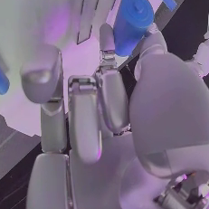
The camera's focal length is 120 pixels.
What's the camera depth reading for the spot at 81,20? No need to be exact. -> approx. 4 inches
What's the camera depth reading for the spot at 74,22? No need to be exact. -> approx. 4 inches
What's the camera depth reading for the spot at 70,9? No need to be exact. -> approx. 4 inches
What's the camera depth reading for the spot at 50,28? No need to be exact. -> approx. 4 inches
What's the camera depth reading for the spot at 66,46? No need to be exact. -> approx. 5 inches
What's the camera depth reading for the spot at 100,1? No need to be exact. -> approx. 4 inches
